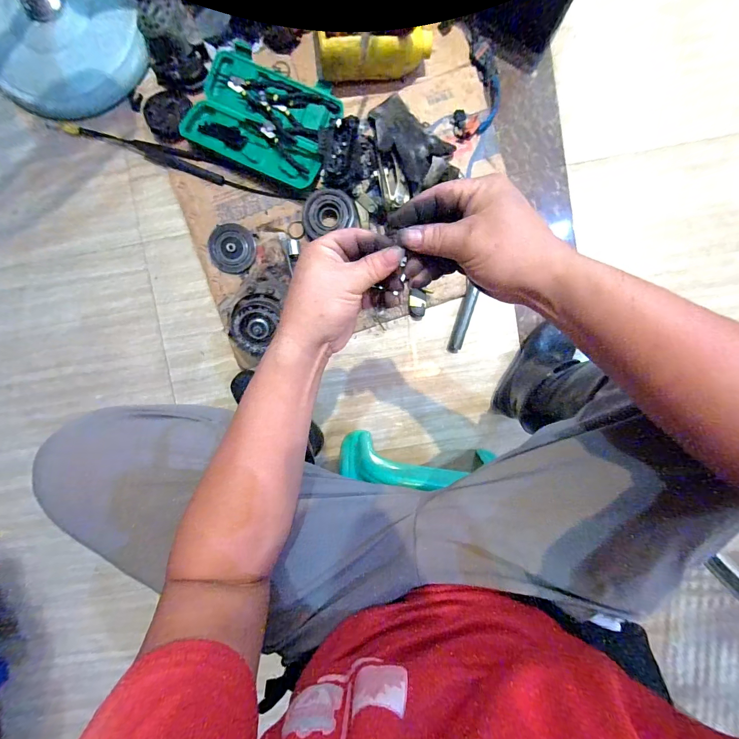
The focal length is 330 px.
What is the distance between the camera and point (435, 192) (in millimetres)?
252

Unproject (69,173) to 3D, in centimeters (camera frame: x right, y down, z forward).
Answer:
(-66.0, -43.1, 72.7)

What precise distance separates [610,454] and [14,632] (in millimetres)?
1305

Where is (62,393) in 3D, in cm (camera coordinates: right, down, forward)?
(-76.0, 6.0, 81.8)

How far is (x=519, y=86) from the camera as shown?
2.329 feet

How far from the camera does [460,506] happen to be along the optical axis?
15.08 inches

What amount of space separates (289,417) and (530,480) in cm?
27.3

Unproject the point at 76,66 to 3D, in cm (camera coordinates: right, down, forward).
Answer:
(-64.1, -66.5, 72.3)

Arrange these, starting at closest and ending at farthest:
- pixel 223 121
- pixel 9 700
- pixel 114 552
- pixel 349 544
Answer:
pixel 114 552 < pixel 349 544 < pixel 223 121 < pixel 9 700

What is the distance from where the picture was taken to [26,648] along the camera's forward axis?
0.83 m

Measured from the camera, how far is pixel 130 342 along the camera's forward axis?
79.1 cm

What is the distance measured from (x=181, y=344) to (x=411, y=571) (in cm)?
68.8

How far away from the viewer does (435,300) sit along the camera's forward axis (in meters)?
0.72

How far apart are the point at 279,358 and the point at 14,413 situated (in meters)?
0.98

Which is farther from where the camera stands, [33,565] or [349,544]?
[33,565]

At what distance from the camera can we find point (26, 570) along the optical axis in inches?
31.25

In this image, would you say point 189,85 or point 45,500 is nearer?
point 45,500

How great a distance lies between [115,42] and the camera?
2.322 ft

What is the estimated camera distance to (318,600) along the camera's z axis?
0.37 meters

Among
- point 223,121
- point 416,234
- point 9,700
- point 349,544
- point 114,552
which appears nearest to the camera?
point 416,234

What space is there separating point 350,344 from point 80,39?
872mm

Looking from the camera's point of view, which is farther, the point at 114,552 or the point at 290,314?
the point at 114,552

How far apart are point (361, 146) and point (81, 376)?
2.771ft
